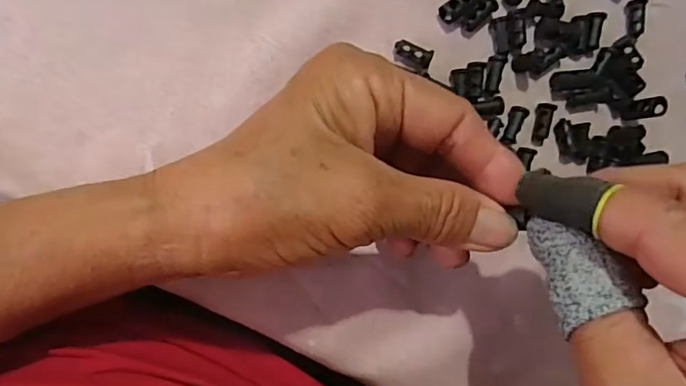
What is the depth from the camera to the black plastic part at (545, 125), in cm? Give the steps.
Edges: (547, 103), (535, 146)
Real size parallel to the image plane ~ 2.1 cm
Apparent size = sqrt((547 - 535)**2 + (146 - 103)**2) = 45 px
Focal length ~ 540 px
Distance = focal length * real size / apparent size = 540 * 2.1 / 45 = 25.2 cm
